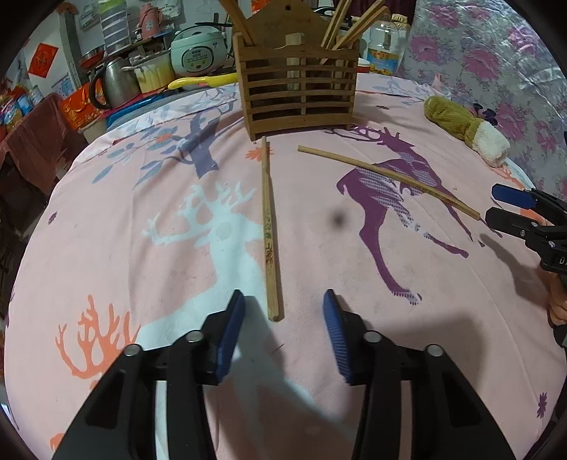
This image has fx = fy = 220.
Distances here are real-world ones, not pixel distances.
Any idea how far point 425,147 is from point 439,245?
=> 17.7 centimeters
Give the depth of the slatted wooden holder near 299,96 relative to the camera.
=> 21.7 centimeters
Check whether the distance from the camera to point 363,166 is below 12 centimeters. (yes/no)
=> no
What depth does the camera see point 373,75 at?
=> 45.5 centimeters
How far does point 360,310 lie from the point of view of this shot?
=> 12.0 centimeters
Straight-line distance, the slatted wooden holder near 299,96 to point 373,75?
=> 45.4 centimeters
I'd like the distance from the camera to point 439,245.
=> 14.6 centimeters
